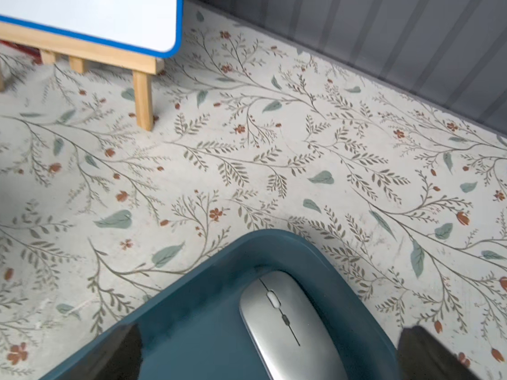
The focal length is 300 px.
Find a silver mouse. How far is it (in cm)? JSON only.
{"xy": [294, 348], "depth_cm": 23.7}
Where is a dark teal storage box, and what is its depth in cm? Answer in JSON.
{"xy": [190, 370], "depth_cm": 23.7}
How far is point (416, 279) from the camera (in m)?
0.313
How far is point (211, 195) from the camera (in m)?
0.326
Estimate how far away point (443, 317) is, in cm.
29.6
